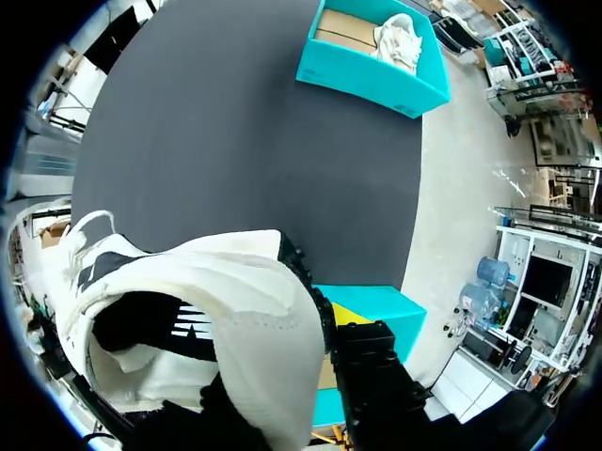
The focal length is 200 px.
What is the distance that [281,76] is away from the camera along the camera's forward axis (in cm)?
32.2

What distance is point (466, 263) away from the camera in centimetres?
155.3

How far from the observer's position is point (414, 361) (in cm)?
163.0

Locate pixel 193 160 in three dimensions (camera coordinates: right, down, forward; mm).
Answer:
(-235, -139, 315)

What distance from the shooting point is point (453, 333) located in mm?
1604

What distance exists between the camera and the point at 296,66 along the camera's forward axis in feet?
1.06

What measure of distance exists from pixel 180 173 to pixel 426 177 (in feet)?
5.07

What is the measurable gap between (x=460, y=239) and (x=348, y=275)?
168.1cm

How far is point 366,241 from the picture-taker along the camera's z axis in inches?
16.14

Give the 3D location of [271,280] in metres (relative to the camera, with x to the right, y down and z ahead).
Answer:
(-0.017, 0.020, 0.076)

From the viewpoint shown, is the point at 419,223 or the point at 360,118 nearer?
the point at 360,118

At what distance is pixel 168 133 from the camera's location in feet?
0.96

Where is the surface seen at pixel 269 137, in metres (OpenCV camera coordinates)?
(-0.085, -0.179, 0.341)

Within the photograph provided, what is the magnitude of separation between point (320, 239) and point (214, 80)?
421 mm

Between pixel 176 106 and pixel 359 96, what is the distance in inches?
16.00

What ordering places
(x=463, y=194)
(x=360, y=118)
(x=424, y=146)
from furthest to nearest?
(x=463, y=194) > (x=424, y=146) > (x=360, y=118)

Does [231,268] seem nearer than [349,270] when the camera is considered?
Yes

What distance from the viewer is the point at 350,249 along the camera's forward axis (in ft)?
1.33

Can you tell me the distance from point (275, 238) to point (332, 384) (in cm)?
56.3

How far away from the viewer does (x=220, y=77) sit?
0.966ft

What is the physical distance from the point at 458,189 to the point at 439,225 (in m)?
0.42

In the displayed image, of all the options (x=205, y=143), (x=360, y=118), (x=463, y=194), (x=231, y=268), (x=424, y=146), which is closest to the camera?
(x=231, y=268)
